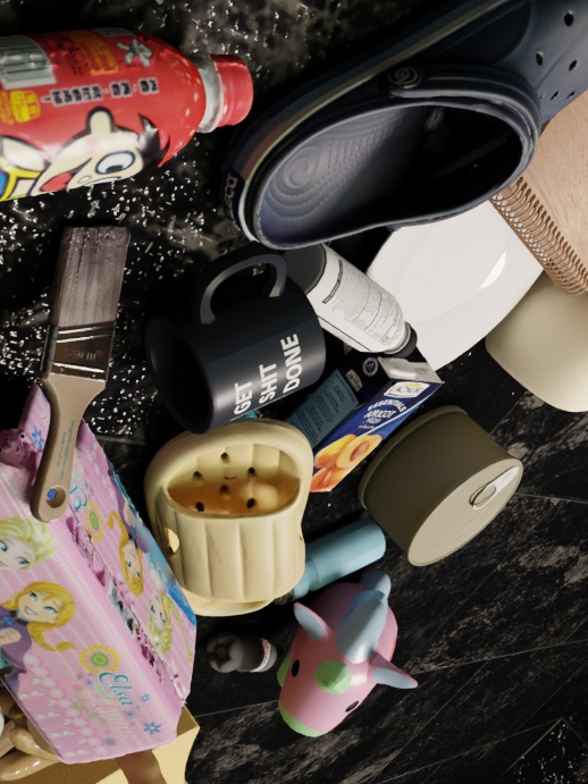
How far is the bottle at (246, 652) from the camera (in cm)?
97.1
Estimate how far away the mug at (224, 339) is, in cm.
57.7
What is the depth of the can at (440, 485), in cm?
91.3
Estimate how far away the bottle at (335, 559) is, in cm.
91.9
